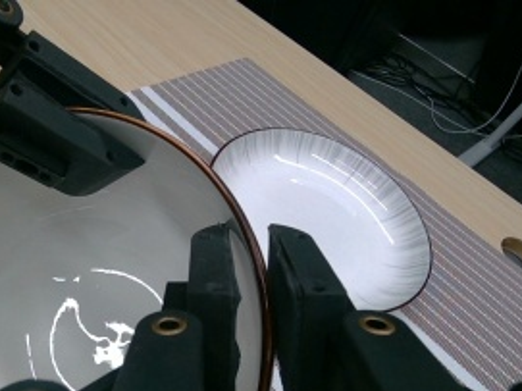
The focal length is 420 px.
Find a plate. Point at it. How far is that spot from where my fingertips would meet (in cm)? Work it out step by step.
Where the fingertips would meet: at (244, 255), depth ~ 11.2 cm
Plate: at (307, 185), depth ~ 36.9 cm
Ahead = object depth - fingertip depth = 36.9 - 11.2 = 25.7 cm
Right of the fingertips ~ 7.6 cm
Down from the fingertips ~ -4.6 cm
Straight-line distance = sqrt(ahead**2 + right**2 + down**2) = sqrt(25.7**2 + 7.6**2 + (-4.6)**2) = 27.2 cm
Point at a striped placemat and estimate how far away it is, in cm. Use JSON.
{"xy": [505, 334], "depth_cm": 33.1}
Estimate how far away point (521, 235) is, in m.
0.422
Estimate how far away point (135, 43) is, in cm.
45.5
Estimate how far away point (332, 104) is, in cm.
48.4
